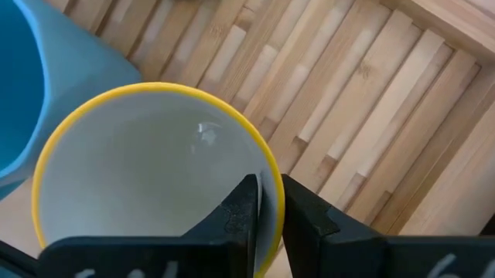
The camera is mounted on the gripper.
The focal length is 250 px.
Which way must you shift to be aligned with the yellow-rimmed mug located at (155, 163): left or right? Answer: left
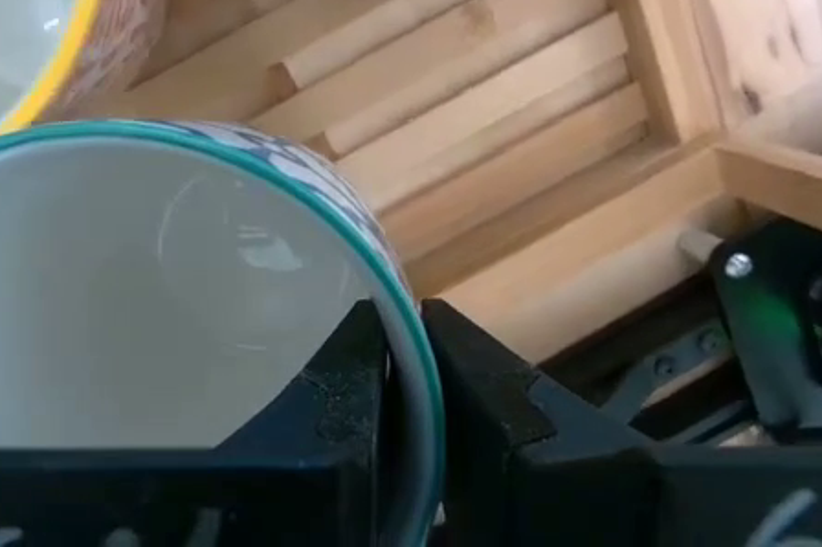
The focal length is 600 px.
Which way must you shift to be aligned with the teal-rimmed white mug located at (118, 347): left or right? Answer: left
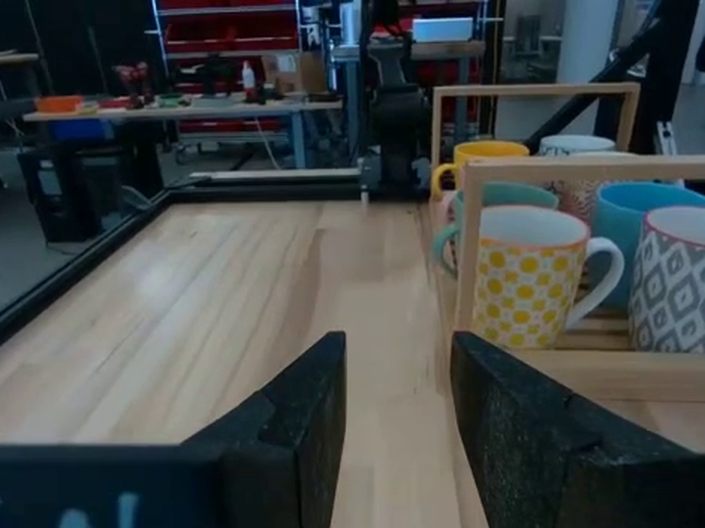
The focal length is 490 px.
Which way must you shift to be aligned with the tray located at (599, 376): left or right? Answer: right
